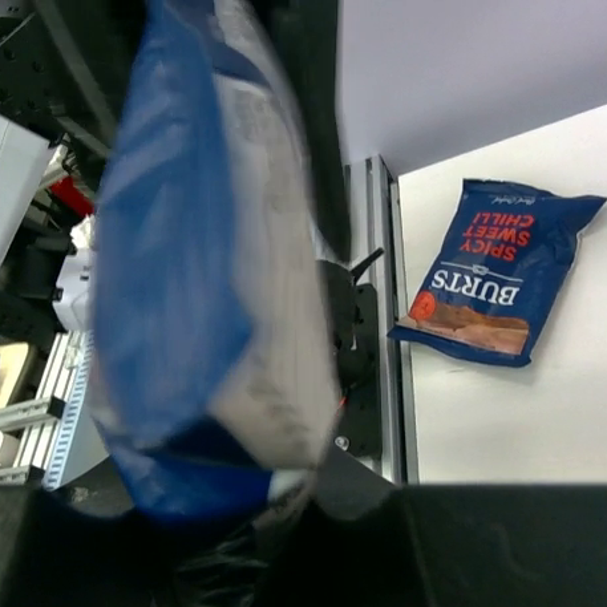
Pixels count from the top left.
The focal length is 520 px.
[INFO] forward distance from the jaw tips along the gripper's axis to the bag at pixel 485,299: 24.9 cm
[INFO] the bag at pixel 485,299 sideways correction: right by 23.5 cm
